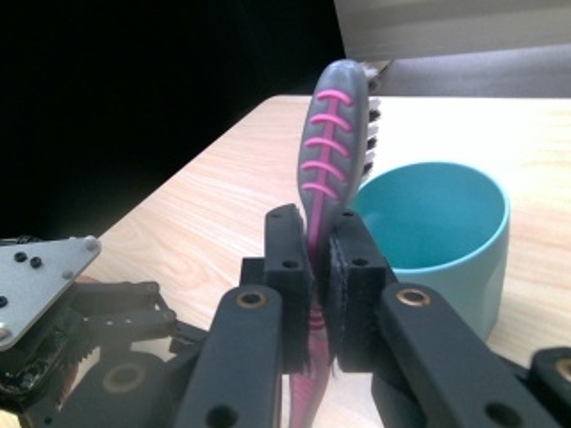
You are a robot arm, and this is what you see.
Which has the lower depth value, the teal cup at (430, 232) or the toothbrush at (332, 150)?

toothbrush

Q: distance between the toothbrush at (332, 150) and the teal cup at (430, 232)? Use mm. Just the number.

205

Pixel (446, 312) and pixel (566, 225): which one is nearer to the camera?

pixel (446, 312)

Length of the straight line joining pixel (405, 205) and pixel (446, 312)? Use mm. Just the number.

199

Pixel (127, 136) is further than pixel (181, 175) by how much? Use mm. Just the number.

398

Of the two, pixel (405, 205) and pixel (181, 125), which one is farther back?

pixel (181, 125)

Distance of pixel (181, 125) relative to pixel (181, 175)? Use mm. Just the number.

549

